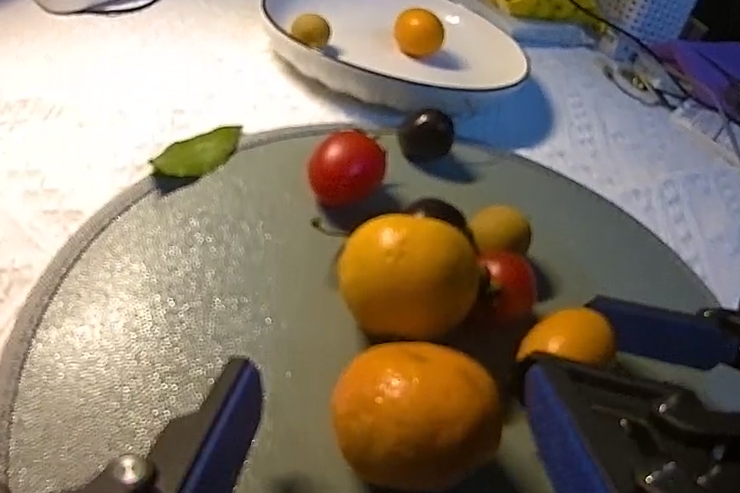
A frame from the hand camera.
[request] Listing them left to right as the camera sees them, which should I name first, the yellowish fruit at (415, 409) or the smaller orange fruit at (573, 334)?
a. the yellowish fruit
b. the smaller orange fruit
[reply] a
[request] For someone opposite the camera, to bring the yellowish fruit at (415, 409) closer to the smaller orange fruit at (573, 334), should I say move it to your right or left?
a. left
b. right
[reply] a
